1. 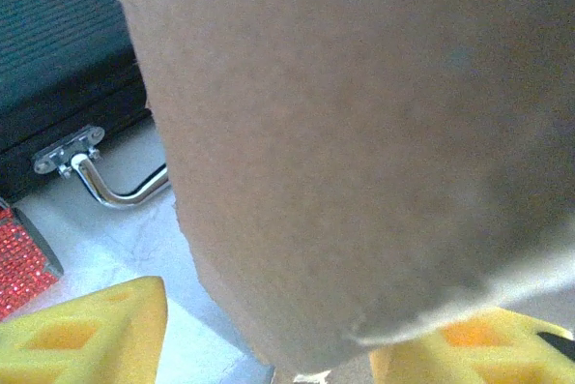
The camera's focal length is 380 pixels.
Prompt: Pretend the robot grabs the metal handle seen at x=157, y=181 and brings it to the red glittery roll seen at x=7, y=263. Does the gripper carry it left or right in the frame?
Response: left

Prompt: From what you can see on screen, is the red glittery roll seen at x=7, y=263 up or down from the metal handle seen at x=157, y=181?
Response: down

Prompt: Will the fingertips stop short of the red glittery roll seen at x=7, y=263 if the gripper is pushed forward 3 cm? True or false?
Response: true

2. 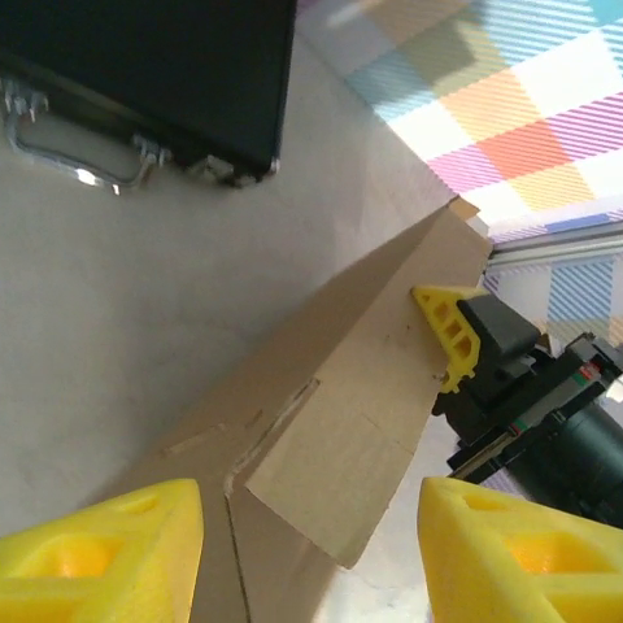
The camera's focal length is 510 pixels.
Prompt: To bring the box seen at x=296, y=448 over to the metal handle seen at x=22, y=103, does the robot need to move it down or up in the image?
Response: up

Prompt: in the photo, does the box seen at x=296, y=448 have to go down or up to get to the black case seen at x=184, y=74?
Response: up

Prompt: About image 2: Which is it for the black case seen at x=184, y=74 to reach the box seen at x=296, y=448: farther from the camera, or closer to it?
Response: closer

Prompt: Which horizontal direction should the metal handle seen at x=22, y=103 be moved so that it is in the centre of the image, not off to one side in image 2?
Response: right

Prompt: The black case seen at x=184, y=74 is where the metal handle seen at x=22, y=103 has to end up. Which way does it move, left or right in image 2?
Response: right

